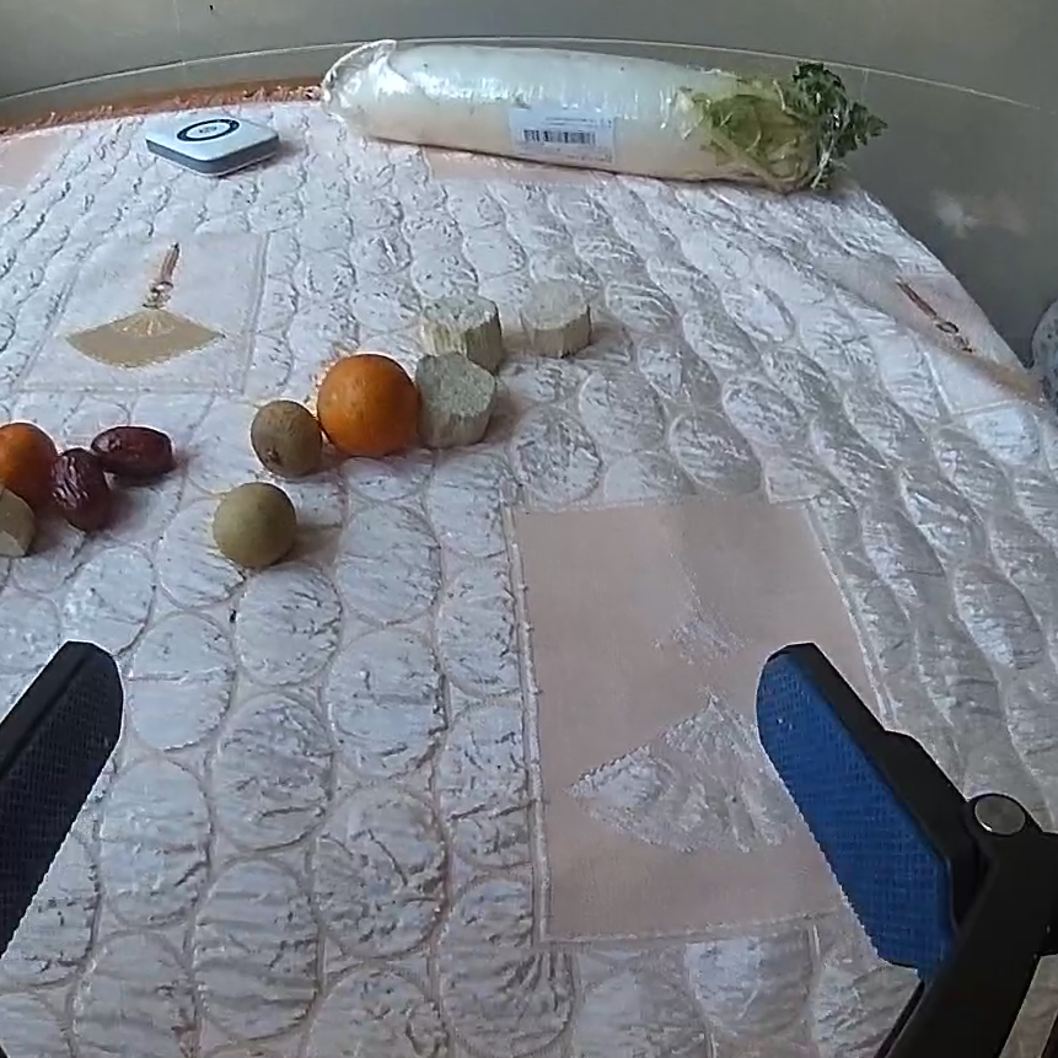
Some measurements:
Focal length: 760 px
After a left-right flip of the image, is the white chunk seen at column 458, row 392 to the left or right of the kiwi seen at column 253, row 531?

Left

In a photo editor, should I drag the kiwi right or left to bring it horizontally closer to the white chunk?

Right

